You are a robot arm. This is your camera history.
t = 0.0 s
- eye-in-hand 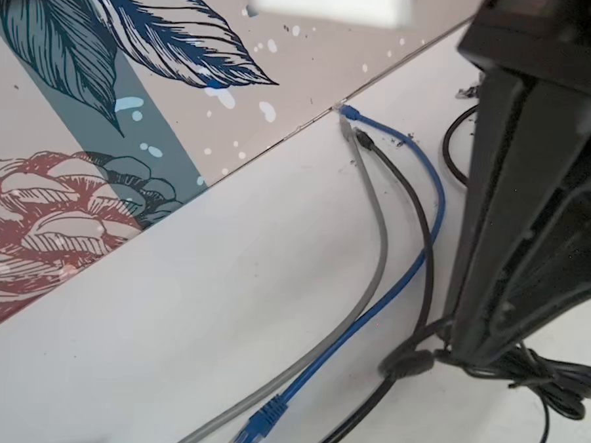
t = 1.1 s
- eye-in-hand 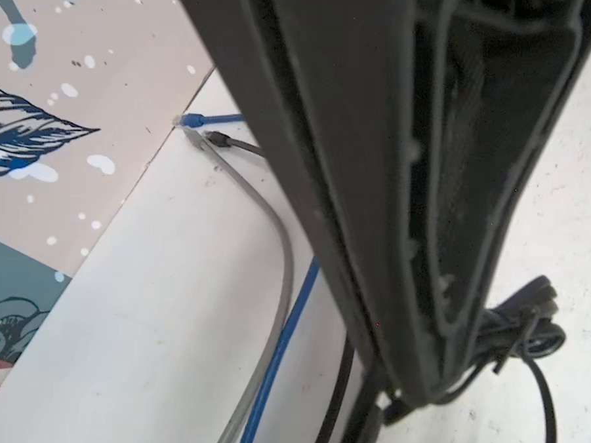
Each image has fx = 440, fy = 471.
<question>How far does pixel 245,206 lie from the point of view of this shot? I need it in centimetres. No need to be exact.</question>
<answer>38cm</answer>
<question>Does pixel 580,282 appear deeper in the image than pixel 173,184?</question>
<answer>No</answer>
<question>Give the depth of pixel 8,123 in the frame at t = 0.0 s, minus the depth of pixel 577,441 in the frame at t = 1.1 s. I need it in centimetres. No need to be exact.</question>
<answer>32cm</answer>
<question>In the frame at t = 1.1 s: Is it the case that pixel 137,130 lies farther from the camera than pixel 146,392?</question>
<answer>Yes</answer>
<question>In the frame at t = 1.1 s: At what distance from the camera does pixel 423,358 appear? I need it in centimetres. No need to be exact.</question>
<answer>7cm</answer>
